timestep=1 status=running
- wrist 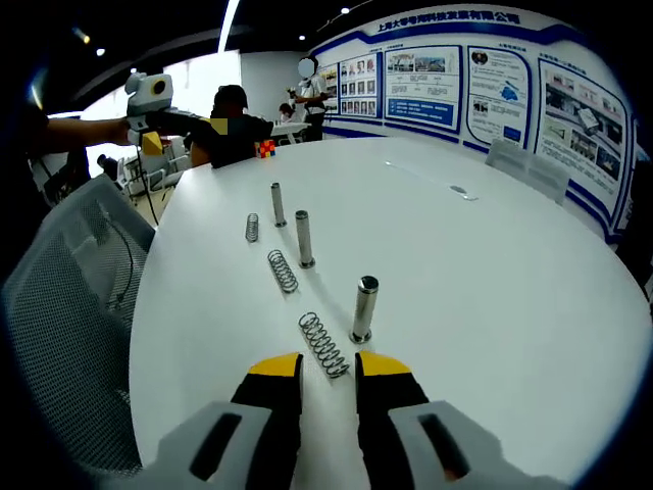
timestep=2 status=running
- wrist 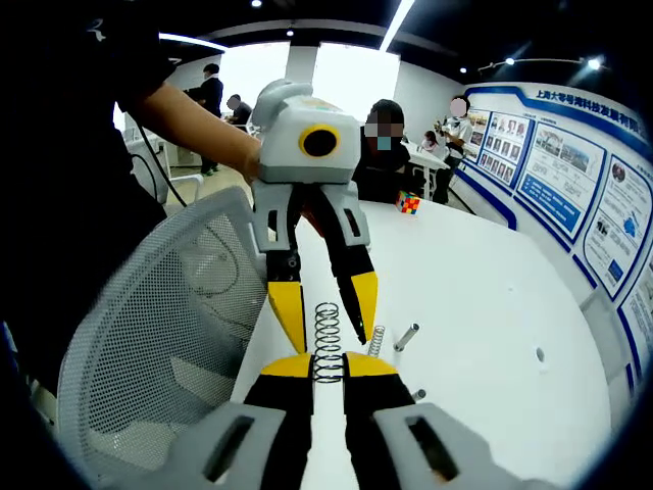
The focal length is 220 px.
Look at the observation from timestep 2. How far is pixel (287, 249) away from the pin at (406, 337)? Around 21.2 cm.
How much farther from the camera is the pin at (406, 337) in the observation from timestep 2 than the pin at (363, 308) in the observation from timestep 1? 13.7 cm.
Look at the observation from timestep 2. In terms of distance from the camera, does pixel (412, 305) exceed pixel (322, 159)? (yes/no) Yes.
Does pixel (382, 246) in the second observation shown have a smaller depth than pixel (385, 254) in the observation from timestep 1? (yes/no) No.
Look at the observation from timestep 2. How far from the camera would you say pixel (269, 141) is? Around 12.8 cm.
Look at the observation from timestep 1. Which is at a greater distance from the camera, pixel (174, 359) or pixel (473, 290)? Pixel (473, 290).
